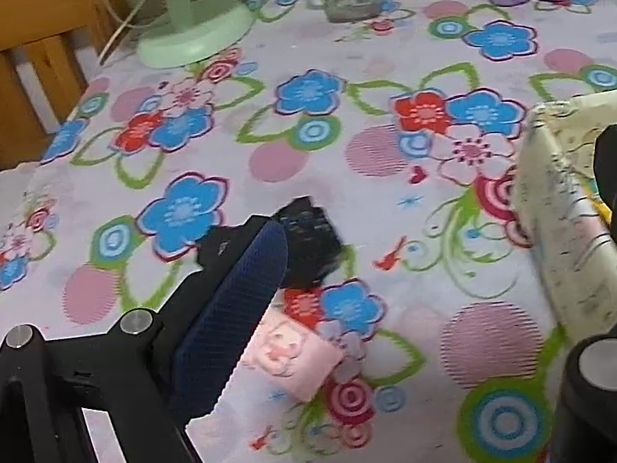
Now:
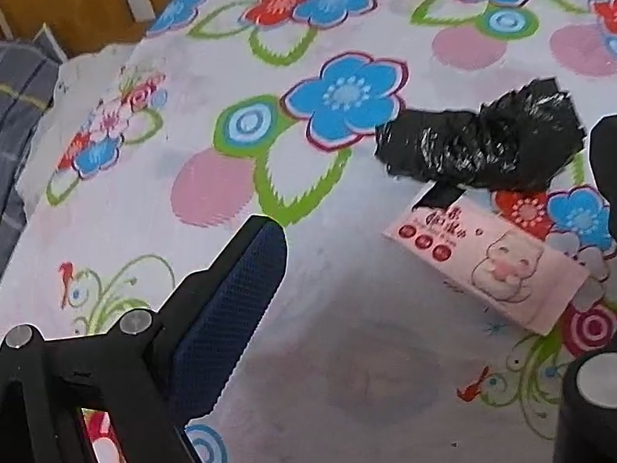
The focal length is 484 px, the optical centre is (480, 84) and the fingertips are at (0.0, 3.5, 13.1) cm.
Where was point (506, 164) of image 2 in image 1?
[285, 267]
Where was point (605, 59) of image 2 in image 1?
[393, 158]
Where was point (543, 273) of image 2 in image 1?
[306, 354]
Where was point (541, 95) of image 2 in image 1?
[295, 213]
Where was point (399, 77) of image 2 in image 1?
[221, 194]
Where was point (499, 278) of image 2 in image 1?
[273, 358]
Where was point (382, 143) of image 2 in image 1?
[197, 255]
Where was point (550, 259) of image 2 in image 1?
[312, 343]
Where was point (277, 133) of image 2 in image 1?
[133, 248]
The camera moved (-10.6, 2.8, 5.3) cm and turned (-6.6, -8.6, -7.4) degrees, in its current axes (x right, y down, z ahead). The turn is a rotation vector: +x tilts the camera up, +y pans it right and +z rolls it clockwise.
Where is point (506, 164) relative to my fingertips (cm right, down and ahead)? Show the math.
In image 1: (285, 267)
Lens distortion: too large to triangulate
Depth by eye ≈ 24.0 cm
Right of the camera = (x − centre x) × depth ÷ focal length = (506 − 480) × 24.0 ÷ 484 = 1.3 cm
Down from the camera = (y − centre y) × depth ÷ focal length = (164 − 84) × 24.0 ÷ 484 = 4.0 cm
From the fingertips = (right, down, depth) − fingertips = (1.3, 4.0, 24.0) − (0.0, 3.5, 13.1) = (1.3, 0.5, 10.9) cm
Is that point where the fingertips would close? no
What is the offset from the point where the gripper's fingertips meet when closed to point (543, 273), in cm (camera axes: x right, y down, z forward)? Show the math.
In image 1: (306, 354)
Lens distortion: too large to triangulate
Depth by eye ≈ 20.4 cm
Right of the camera ≈ 2.9 cm
Down from the camera ≈ 8.5 cm
From the fingertips = (right, down, depth) − fingertips = (2.9, 8.5, 20.4) − (0.0, 3.5, 13.1) = (2.9, 5.0, 7.3) cm
Is that point where the fingertips would close? no
